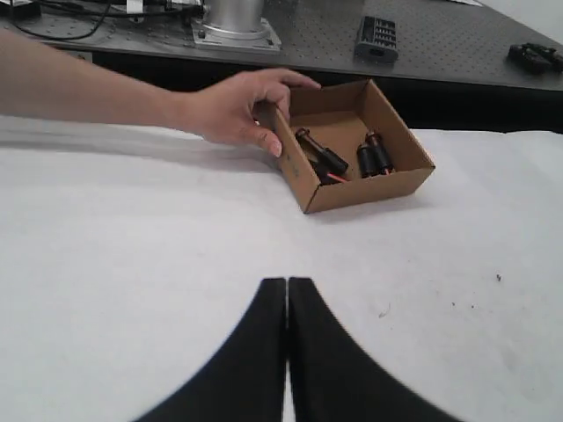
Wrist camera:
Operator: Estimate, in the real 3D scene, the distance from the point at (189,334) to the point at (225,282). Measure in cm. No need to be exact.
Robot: approximately 6 centimetres
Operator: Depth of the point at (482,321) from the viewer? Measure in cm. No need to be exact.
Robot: approximately 37 centimetres
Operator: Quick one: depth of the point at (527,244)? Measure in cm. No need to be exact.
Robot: approximately 47 centimetres
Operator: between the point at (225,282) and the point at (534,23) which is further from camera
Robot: the point at (534,23)
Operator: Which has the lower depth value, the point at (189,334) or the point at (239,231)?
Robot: the point at (189,334)
